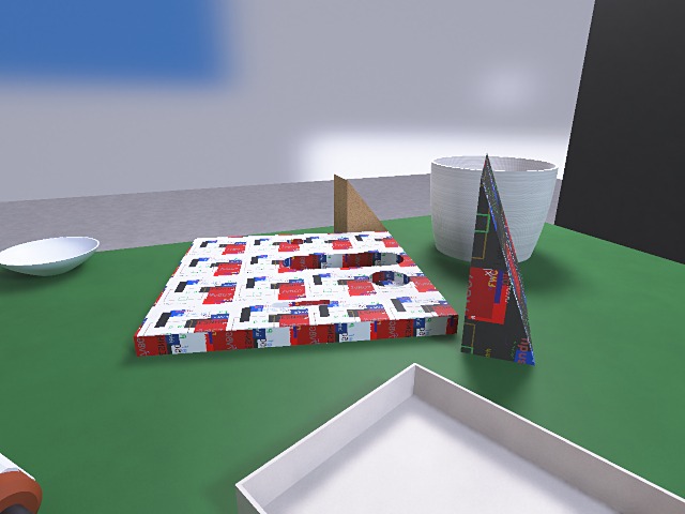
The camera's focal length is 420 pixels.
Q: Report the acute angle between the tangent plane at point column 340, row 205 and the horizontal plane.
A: 90 degrees
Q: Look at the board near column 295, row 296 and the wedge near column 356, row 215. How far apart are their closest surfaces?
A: 4 mm
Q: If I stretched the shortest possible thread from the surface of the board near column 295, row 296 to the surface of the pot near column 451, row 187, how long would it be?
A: 45 mm
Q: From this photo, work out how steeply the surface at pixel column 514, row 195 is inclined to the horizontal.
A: 87 degrees
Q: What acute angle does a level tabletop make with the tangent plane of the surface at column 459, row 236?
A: 80 degrees
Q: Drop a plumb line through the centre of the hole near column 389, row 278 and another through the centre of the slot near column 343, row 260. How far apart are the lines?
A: 57 mm
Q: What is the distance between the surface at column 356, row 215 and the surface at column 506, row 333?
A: 248 mm
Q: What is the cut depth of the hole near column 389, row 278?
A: 9 mm
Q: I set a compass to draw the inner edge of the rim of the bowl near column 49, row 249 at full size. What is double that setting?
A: 79 mm
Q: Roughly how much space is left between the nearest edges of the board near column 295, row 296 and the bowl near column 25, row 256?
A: 83 mm
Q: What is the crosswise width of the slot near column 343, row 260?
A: 36 mm
